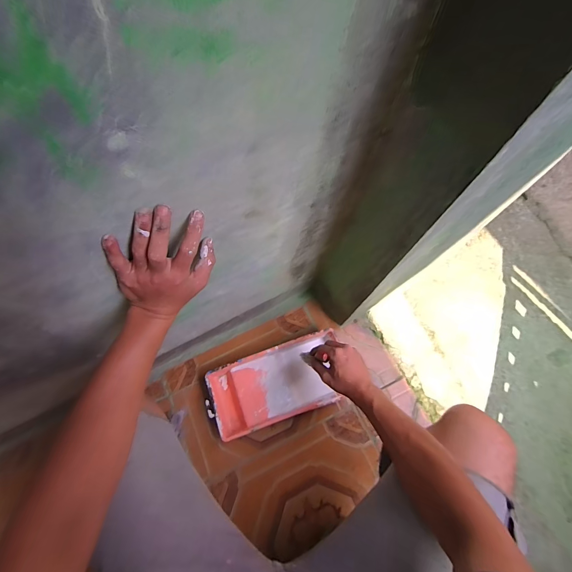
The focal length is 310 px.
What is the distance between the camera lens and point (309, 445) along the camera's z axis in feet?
2.404

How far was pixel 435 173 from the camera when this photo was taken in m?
0.344

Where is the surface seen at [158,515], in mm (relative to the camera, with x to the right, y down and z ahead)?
(-174, 310, 426)

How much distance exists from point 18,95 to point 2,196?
7.9 centimetres

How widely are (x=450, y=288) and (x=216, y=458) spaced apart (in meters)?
0.776

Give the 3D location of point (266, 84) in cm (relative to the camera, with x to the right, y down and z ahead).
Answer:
(-1.6, -16.2, 24.6)

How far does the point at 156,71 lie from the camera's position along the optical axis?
195mm

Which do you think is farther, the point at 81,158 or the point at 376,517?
the point at 376,517

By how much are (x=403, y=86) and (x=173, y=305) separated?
361 mm

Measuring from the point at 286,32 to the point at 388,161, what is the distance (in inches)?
9.04

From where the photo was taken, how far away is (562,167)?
1.134 meters

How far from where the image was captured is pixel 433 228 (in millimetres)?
394

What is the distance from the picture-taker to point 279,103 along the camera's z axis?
0.883 feet

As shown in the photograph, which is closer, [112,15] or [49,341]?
[112,15]

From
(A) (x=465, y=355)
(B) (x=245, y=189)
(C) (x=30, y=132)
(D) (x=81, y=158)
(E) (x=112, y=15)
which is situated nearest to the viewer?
(E) (x=112, y=15)

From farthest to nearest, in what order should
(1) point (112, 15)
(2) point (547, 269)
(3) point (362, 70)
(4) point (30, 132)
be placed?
(2) point (547, 269) > (3) point (362, 70) > (4) point (30, 132) > (1) point (112, 15)

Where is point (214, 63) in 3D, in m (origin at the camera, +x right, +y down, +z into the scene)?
(-0.051, -0.156, 0.211)

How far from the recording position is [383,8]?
0.242 meters

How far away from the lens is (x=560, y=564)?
671 mm

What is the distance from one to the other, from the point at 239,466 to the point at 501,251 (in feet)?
3.302

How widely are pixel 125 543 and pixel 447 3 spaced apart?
0.673m

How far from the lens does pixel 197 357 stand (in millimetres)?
787

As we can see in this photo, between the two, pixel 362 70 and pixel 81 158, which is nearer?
pixel 81 158
